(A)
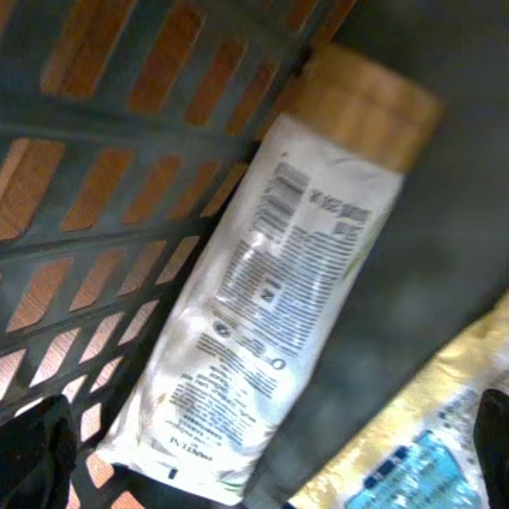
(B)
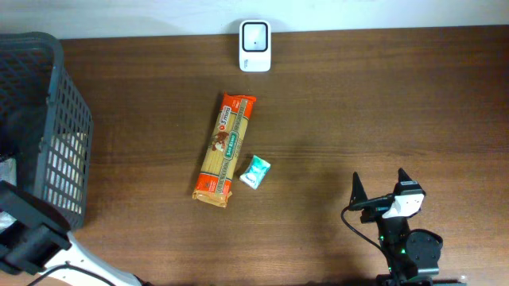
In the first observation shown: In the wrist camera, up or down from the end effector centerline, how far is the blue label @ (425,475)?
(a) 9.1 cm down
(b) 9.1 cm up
(a)
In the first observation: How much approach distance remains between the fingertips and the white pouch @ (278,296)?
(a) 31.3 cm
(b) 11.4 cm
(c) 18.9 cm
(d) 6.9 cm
(d)
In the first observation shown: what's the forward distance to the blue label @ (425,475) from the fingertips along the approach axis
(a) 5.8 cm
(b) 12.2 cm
(a)
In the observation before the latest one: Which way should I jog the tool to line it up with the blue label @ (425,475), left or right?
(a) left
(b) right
(b)
